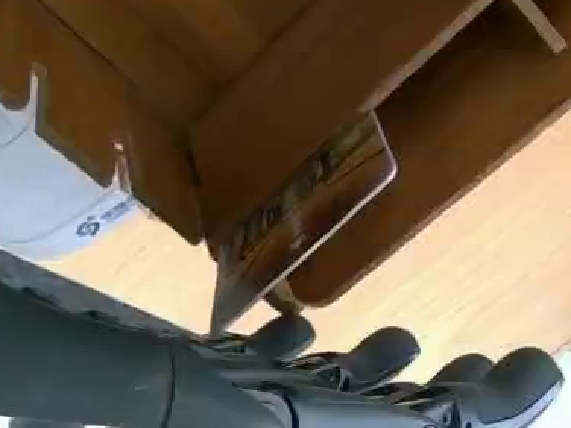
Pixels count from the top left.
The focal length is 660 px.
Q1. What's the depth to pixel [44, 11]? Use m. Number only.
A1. 0.20

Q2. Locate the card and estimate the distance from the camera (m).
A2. [304, 211], 0.15 m

